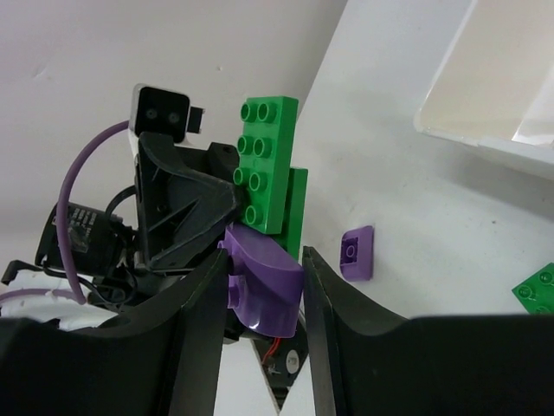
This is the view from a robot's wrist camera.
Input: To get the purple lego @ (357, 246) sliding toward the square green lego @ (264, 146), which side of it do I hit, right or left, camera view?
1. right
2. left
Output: 1. right
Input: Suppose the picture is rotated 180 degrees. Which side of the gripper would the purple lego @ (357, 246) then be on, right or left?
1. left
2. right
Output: 1. left
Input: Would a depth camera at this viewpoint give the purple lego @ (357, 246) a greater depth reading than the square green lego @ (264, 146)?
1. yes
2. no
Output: 1. yes
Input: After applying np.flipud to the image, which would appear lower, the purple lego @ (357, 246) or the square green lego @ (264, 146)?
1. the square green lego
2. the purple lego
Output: 1. the square green lego
